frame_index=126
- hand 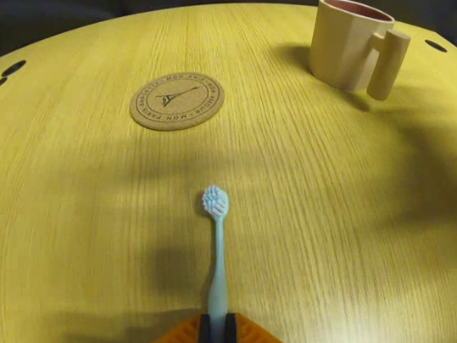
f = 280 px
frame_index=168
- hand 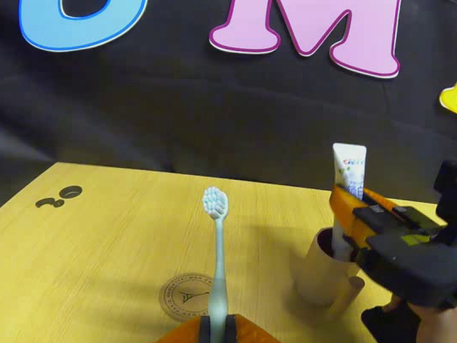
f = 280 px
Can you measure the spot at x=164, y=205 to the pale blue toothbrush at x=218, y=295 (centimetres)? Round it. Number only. 38
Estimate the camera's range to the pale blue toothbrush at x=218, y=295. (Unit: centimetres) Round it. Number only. 13
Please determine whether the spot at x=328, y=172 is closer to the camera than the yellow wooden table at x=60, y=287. No
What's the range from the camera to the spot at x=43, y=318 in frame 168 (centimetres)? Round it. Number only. 23
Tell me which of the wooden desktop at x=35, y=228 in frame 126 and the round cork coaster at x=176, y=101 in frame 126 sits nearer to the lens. wooden desktop
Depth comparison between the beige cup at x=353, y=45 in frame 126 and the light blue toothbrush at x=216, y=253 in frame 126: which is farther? beige cup
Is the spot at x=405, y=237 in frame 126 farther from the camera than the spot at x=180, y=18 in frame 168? No
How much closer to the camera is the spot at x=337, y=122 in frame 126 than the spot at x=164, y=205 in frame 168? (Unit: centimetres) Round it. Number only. 28
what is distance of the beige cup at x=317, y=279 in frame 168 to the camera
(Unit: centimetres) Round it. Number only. 29
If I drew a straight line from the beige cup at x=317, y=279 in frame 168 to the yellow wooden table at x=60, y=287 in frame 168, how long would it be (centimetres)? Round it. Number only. 34
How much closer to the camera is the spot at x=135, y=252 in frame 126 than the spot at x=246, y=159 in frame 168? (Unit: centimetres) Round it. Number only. 43
